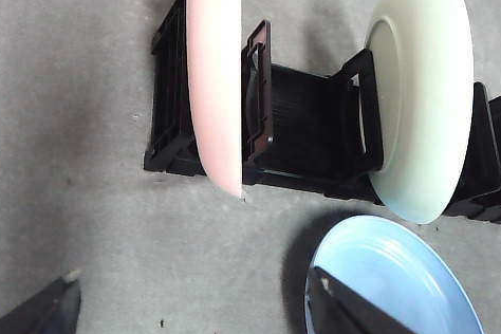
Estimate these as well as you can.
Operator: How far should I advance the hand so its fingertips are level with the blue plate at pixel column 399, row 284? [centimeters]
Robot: Something like 26.9 cm.
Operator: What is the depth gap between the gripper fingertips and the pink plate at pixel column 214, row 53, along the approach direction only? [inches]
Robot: 5.4 in in the pointing direction.
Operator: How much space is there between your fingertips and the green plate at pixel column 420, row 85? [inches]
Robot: I'd put it at 9.5 in.
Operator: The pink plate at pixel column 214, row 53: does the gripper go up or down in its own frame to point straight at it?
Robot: In the gripper's own frame, pointing straight at the pink plate at pixel column 214, row 53 requires the gripper to move up.
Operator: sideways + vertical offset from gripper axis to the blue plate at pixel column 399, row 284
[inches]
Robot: The gripper should go 7.3 in to the right and 7.2 in down.
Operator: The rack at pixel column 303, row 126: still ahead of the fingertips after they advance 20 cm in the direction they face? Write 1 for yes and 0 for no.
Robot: 1
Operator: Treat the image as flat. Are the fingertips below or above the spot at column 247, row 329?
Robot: In the image, the fingertips are above the spot at column 247, row 329.
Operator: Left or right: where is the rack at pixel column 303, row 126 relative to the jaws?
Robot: Right, I think.
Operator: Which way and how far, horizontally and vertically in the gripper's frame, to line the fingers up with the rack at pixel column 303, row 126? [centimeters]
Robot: To center the rack at pixel column 303, row 126 on the tool axis, the gripper moves 10.0 cm to the right and 4.8 cm down.
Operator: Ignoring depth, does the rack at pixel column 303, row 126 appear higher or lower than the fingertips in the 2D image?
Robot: The rack at pixel column 303, row 126 is higher in the 2D image.
